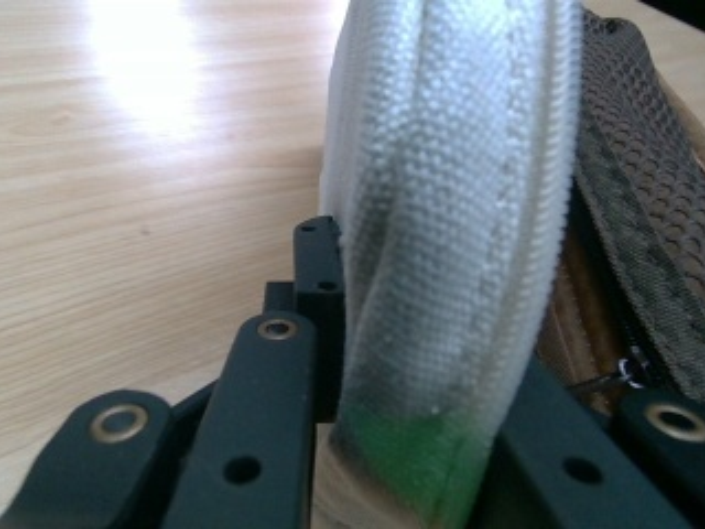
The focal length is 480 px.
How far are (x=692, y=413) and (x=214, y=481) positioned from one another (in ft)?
0.199

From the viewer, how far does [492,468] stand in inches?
2.46

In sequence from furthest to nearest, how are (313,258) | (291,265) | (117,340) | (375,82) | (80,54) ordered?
1. (80,54)
2. (291,265)
3. (117,340)
4. (313,258)
5. (375,82)

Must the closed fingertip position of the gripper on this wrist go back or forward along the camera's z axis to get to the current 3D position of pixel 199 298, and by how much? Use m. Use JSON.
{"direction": "forward", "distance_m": 0.065}

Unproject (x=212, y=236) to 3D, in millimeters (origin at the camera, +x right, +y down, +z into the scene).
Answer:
(-59, -12, 198)

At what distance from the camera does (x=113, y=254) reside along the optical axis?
0.182 metres

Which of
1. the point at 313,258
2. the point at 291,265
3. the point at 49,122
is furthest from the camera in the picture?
the point at 49,122

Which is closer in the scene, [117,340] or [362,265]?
[362,265]

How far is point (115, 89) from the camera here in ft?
0.837

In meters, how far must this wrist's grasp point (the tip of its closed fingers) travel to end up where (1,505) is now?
0.114

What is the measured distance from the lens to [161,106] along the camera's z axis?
9.94 inches

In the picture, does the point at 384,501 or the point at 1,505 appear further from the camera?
the point at 1,505

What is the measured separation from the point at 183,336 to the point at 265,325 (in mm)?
97

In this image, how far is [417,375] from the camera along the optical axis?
0.210 ft

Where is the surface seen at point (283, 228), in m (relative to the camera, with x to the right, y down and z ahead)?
(-0.031, -0.016, 0.210)

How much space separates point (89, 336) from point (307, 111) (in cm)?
17.7

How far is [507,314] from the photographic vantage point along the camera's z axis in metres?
0.061

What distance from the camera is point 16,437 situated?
131 mm

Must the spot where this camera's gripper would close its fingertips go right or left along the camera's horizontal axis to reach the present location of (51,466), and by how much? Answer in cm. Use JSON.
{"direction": "left", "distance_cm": 3.5}

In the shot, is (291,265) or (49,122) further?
(49,122)

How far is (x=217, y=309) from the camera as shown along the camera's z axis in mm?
175

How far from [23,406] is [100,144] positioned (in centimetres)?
13.5

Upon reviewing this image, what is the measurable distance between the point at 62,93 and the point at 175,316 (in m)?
0.160

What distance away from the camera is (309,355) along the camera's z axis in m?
0.073

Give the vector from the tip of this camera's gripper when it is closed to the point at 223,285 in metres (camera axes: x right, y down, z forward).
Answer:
(-0.052, 0.006, 0.071)

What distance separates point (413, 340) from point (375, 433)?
0.052ft

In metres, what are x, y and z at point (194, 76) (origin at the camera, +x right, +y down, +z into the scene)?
(-0.095, -0.113, 0.280)
